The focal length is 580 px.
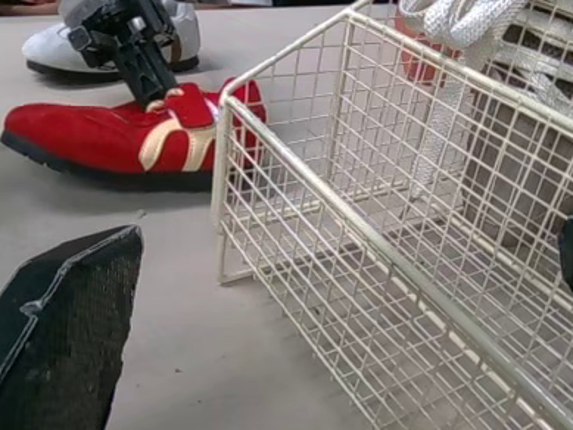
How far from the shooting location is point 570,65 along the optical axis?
252mm

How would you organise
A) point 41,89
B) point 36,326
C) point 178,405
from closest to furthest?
1. point 36,326
2. point 178,405
3. point 41,89

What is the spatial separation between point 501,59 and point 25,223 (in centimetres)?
27.4

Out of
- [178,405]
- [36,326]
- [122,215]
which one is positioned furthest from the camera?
[122,215]

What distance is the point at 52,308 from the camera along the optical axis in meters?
0.070

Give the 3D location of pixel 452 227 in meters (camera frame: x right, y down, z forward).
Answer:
(0.103, 0.008, 0.353)

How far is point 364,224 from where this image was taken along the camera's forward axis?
182 mm

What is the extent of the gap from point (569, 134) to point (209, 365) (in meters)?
0.179

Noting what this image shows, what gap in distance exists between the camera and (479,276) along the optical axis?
0.326m

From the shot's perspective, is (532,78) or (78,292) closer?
(78,292)

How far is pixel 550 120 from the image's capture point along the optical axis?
0.592 feet

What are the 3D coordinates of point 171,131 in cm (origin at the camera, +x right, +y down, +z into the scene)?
(-6.8, -4.9, 34.0)

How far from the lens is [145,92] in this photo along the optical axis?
0.368 m

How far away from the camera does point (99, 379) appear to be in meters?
0.083

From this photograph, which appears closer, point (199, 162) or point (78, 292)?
point (78, 292)

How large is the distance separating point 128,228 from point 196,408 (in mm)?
169

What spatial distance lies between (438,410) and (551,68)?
6.45 inches

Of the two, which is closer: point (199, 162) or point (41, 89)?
point (199, 162)

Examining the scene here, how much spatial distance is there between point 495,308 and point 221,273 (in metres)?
0.148

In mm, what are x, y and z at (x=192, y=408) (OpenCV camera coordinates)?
(-40, 81, 247)

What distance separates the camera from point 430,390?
0.265m

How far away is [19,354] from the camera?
6.3 cm

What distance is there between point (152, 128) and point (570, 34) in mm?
228
